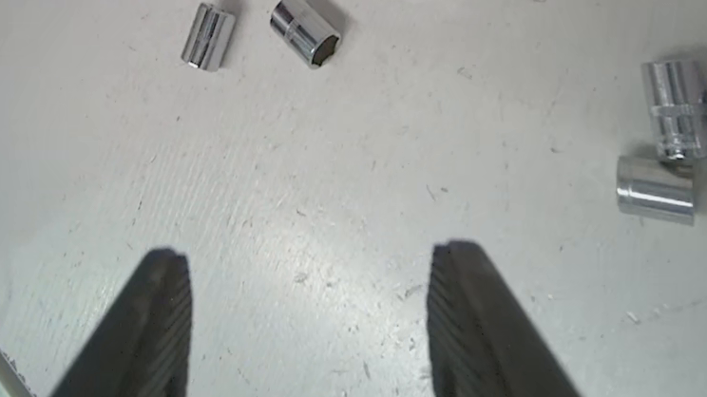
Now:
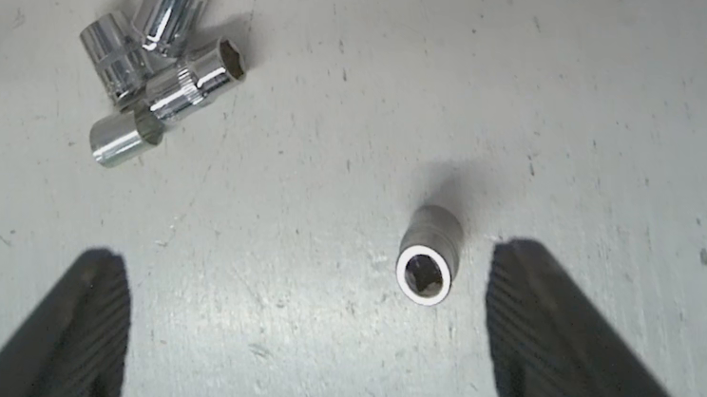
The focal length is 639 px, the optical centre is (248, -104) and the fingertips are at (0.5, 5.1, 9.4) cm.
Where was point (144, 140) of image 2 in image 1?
[684, 211]
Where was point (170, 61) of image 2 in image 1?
out of view
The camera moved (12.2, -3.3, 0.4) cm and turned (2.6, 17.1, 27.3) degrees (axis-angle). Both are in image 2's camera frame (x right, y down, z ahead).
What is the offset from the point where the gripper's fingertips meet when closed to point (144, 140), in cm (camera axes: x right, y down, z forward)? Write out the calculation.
Match in image 1: (684, 211)
Lens distortion: small
With the camera's turn undone = (684, 211) rotated by (-2.6, -17.1, -27.3) degrees = (538, 31)
Disparity in x = 538 - 144 = 394 px
Pixels from centre = 538 - 248 = 290 px
Depth = (focal length * move right - pixels from centre * move ahead) / disparity = (639 * 12.2 - 290 * 0.4) / 394 = (7795.8 - 116) / 394 = 7679.8 / 394 = 19.5 cm
Right of the camera: about -3.2 cm
Down from the camera: about 7.0 cm
Offset = (right, down, depth) - fingertips = (-3.2, 7.0, 19.5) - (0.5, 5.1, 9.4) = (-3.7, 1.9, 10.1) cm
Between the fingers? no
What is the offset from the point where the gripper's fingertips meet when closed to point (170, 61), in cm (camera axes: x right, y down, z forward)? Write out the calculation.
Match in image 1: out of view, so can't triangulate
Depth by eye: about 20.2 cm
Right of the camera: about -2.5 cm
Down from the camera: about 4.9 cm
Offset = (right, down, depth) - fingertips = (-2.5, 4.9, 20.2) - (0.5, 5.1, 9.4) = (-3.0, -0.2, 10.8) cm
Between the fingers? no
